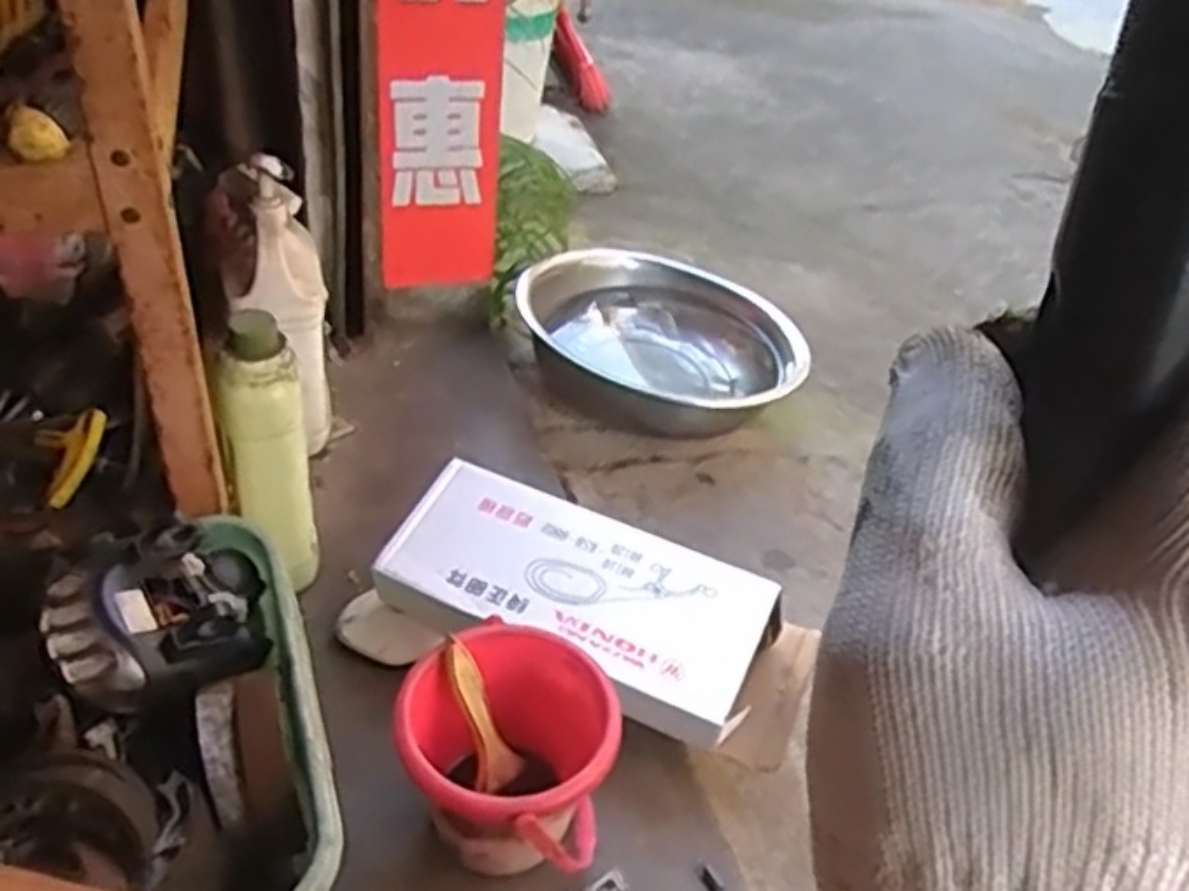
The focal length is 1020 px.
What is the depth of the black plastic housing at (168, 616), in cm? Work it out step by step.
Opposite edges: (45, 650), (258, 573)
True size ≈ 15.5 cm
Size in pixels = √((258 - 45)² + (650 - 573)²) = 226 px
Distance = focal length × true size / size in pixels = 1020 × 15.5 / 226 = 70.0 cm
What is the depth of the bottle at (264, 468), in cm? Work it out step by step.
Opposite edges: (252, 309), (294, 591)
True size ≈ 23.8 cm
Size in pixels = √((294 - 252)² + (591 - 309)²) = 285 px
Distance = focal length × true size / size in pixels = 1020 × 23.8 / 285 = 85.2 cm
